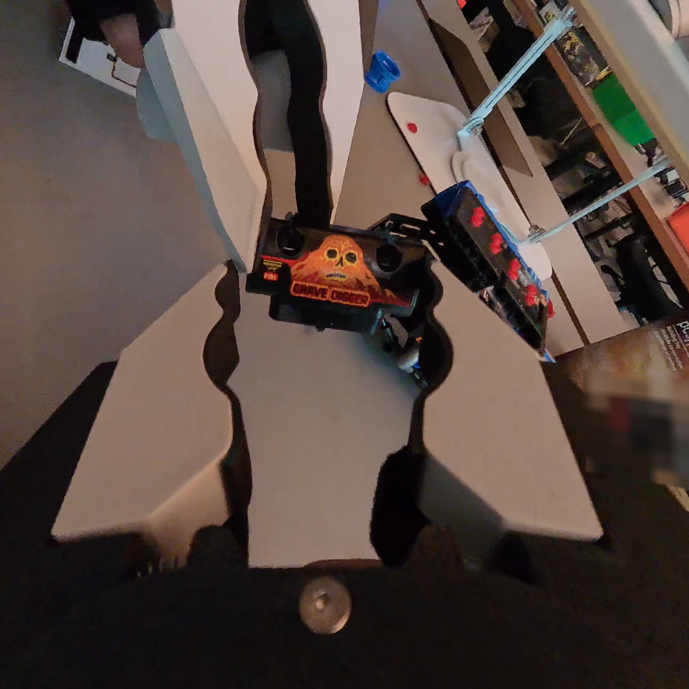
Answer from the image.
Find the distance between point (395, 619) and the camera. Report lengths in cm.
5.2 cm.
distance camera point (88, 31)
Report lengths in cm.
11.6 cm.
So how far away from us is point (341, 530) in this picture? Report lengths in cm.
20.1 cm.
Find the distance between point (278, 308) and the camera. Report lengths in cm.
14.5 cm.
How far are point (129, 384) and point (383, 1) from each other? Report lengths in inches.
23.1 in.
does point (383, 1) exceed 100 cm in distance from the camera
Nope.
